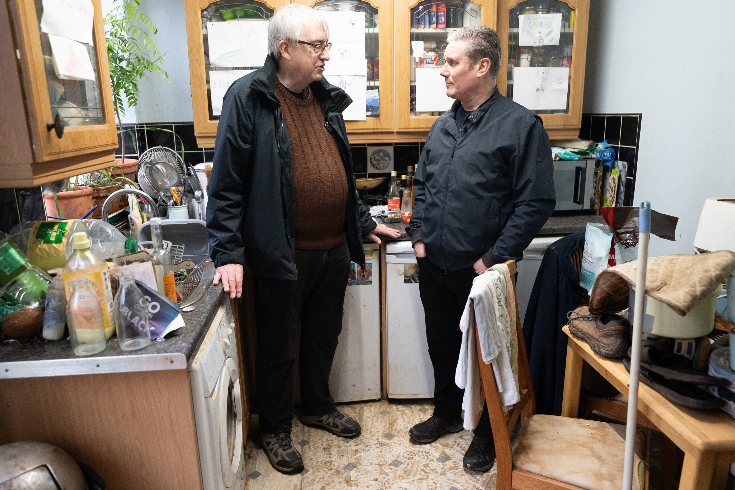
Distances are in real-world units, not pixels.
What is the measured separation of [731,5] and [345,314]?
1.84 metres

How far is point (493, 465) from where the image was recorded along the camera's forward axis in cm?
194

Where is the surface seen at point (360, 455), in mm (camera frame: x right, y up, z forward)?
(-26, -844, 2016)

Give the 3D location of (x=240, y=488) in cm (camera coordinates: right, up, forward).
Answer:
(-43, -82, 170)

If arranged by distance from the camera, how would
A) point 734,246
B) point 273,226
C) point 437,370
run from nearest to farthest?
1. point 734,246
2. point 273,226
3. point 437,370

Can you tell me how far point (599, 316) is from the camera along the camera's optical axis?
1319mm

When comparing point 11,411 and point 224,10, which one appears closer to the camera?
point 11,411

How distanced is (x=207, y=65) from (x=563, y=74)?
66.7 inches

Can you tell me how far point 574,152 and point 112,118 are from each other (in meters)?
2.06

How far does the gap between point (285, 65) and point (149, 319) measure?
1.02 meters

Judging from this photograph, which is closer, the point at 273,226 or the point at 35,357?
the point at 35,357

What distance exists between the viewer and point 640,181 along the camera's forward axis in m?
2.26

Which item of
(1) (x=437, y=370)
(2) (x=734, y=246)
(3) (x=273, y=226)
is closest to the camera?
(2) (x=734, y=246)

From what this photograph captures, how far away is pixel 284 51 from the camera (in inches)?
68.3

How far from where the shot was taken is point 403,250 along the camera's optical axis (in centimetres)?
218

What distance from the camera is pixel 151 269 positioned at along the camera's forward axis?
1.32 m

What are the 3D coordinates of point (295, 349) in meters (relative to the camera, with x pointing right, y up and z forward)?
(-0.31, -0.45, 2.17)

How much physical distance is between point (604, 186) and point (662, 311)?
1540 millimetres

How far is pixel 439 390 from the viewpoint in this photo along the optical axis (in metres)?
2.12

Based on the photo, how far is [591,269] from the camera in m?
1.79

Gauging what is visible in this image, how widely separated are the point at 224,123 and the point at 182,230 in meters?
0.50

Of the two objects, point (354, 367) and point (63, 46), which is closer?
point (63, 46)

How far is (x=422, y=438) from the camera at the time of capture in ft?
6.82
